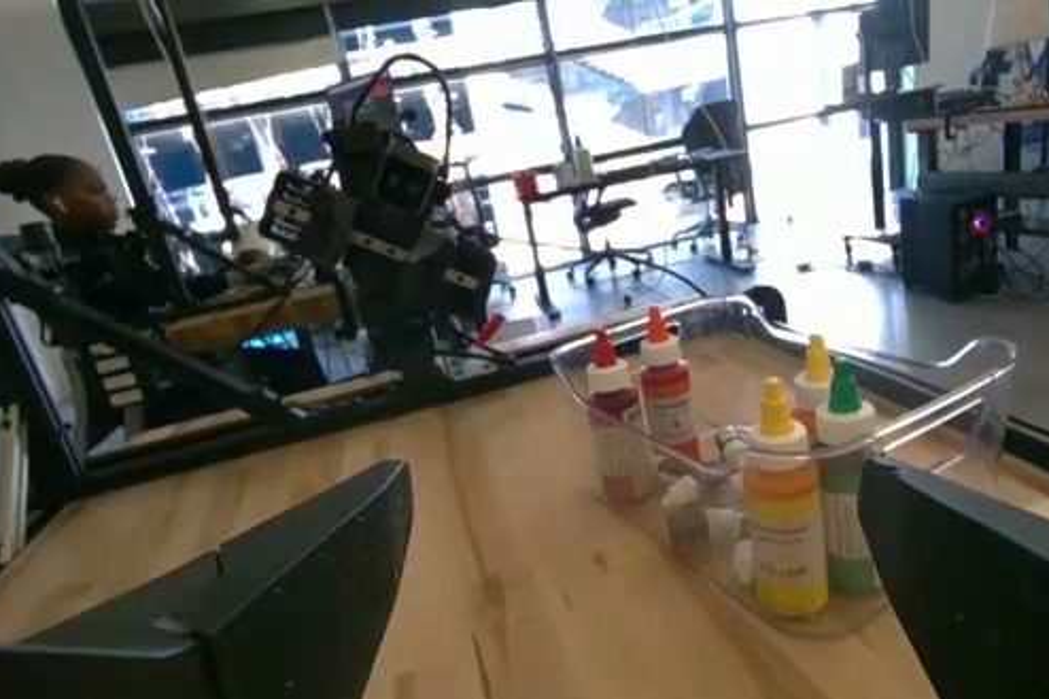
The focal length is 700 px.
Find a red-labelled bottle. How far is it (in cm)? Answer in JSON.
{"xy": [616, 404], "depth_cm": 46.2}
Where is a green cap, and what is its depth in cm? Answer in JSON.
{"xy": [848, 404], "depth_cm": 33.3}
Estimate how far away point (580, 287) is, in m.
4.855
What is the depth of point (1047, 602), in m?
0.071
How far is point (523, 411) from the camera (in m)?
0.693
